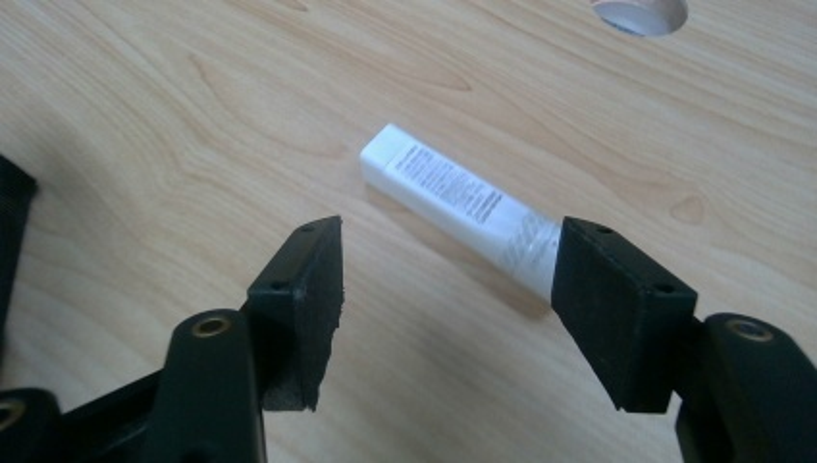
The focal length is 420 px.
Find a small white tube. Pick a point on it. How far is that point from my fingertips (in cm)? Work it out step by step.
Where the fingertips would meet: at (441, 255), depth ≈ 11.2 cm
Small white tube: at (453, 197), depth ≈ 14.5 cm
Ahead = object depth - fingertip depth = 14.5 - 11.2 = 3.3 cm
Right of the fingertips ≈ 0.7 cm
Down from the fingertips ≈ -1.8 cm
Straight-line distance = sqrt(ahead^2 + right^2 + down^2) = sqrt(3.3^2 + 0.7^2 + (-1.8)^2) = 3.8 cm
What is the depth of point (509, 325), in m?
0.146
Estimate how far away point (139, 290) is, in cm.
15.2
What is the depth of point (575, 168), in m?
0.175
